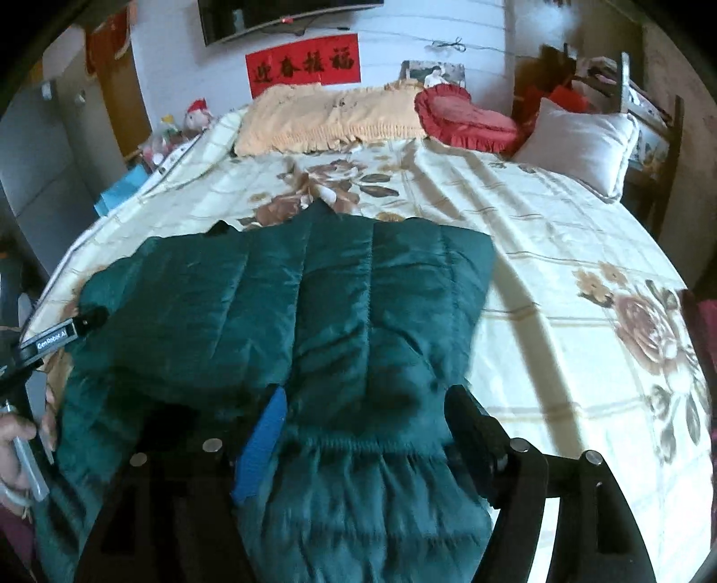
Of pixel <397, 492> and pixel <556, 147>, is the latter farther from the camera? (Y/N)
Y
Tell me the distance from the camera to pixel <332, 358>. Roughly is fine.
15 cm
Using depth, how far is the dark green quilted jacket seen at <278, 305> from the bed seen at <560, 233>? Roughly is fine.
38 cm
Pixel <248, 471> and the dark green quilted jacket seen at <278, 305>: which of them is farther from the lens?
The dark green quilted jacket seen at <278, 305>
What distance separates the bed seen at <560, 233> from the camera? Roughly is fine.
31 cm
What's the spatial distance between pixel <218, 343> and pixel <556, 147>? Roughly is fine.
88 cm
Tell me which of pixel <207, 323> and pixel <186, 265> is more distant from the lens.
Pixel <186, 265>
